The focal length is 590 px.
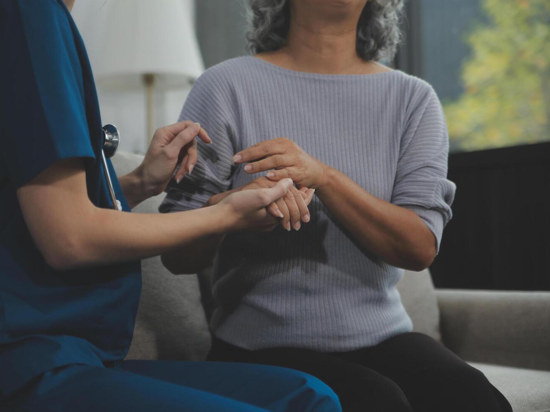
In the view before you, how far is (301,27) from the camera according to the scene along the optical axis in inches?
48.1

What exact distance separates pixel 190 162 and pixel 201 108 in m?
0.19

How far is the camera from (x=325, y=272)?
1.06 meters

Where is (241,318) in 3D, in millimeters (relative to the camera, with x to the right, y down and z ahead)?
(-60, 203, 1059)

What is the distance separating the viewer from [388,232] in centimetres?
104

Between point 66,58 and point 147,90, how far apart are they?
1.71m

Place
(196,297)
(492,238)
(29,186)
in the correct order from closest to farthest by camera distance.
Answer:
1. (29,186)
2. (196,297)
3. (492,238)

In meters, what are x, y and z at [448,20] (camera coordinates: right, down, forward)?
(0.68, -0.73, 2.32)

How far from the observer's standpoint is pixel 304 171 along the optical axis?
952mm

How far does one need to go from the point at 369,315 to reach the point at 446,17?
166 centimetres

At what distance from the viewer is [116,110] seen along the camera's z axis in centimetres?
248

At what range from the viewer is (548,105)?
2055 millimetres

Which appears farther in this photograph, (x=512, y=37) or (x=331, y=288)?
(x=512, y=37)

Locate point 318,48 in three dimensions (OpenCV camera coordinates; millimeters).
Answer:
(90, -326, 1223)

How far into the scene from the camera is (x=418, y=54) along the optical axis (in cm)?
238

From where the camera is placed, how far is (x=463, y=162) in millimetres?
2081

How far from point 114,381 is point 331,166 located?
2.06 feet

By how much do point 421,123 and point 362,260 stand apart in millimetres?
303

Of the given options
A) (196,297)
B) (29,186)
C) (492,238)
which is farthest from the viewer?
(492,238)

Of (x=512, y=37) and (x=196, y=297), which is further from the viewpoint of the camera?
(x=512, y=37)

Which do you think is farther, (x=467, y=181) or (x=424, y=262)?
(x=467, y=181)

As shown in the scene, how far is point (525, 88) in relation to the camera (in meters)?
2.12

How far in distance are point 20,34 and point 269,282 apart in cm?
60
